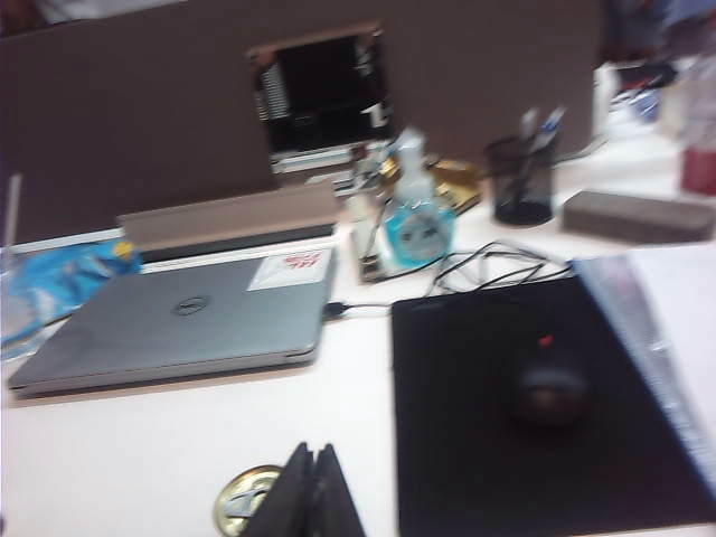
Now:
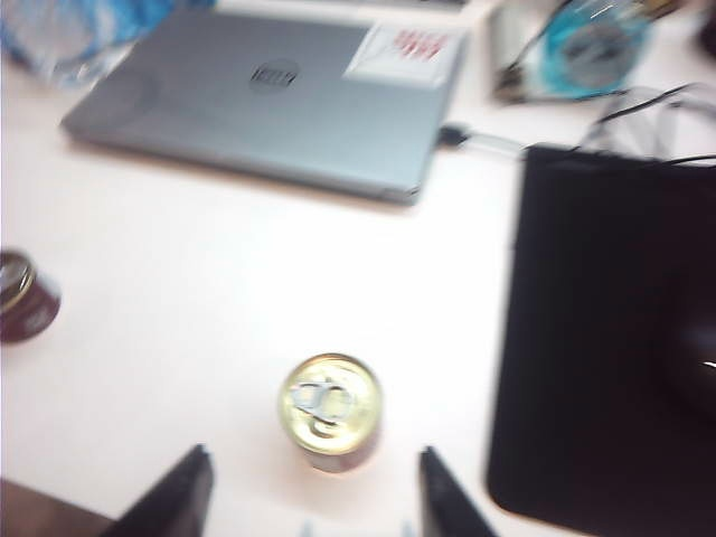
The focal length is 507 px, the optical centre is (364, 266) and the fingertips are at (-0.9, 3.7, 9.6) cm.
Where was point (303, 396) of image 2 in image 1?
[235, 506]
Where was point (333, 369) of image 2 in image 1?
[256, 479]
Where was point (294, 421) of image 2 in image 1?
[228, 526]
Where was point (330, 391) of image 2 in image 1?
[256, 496]
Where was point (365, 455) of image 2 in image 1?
out of view
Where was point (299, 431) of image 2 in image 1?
[232, 531]
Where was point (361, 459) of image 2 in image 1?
out of view
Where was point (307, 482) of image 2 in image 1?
out of view
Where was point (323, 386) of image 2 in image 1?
[250, 494]
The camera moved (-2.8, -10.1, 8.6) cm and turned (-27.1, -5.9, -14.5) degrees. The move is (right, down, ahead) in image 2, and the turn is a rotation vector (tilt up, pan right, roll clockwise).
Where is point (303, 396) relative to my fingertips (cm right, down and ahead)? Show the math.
Match in image 1: (235, 506)
Lens distortion: small
With the camera's turn undone = (235, 506) rotated by (27.1, 5.9, 14.5) degrees = (277, 222)
Disparity in y = 222 - 396 = -174 px
Pixels from centre = 222 - 266 = -44 px
Depth = (focal length * move down - pixels from centre * move ahead) / disparity = (507 * (-10.1) - (-44) * 8.6) / (-174) = (-5120.7 - (-378.4)) / (-174) = -4742.3 / (-174) = 27.3 cm
Right of the camera = (x - centre x) * depth / focal length = (303 - 364) * 27.3 / 507 = -3.3 cm
Down from the camera = (y - centre y) * depth / focal length = (396 - 266) * 27.3 / 507 = 7.0 cm
From the fingertips = (right, down, depth) - fingertips = (-3.3, 7.0, 27.3) - (-0.9, 3.7, 9.6) = (-2.4, 3.3, 17.7) cm
If I closed now, would that point be between the fingertips? no
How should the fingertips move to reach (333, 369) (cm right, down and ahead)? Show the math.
Match in image 1: (256, 479)
Lens distortion: small
With the camera's turn undone = (256, 479) rotated by (27.1, 5.9, 14.5) degrees = (299, 204)
Disparity in y = 204 - 369 = -165 px
Pixels from centre = 204 - 266 = -62 px
Depth = (focal length * move down - pixels from centre * move ahead) / disparity = (507 * (-10.1) - (-62) * 8.6) / (-165) = (-5120.7 - (-533.2)) / (-165) = -4587.5 / (-165) = 27.8 cm
Right of the camera = (x - centre x) * depth / focal length = (333 - 364) * 27.8 / 507 = -1.7 cm
Down from the camera = (y - centre y) * depth / focal length = (369 - 266) * 27.8 / 507 = 5.6 cm
From the fingertips = (right, down, depth) - fingertips = (-1.7, 5.6, 27.8) - (-0.9, 3.7, 9.6) = (-0.8, 1.9, 18.2) cm
If I closed now, would that point be between the fingertips? no
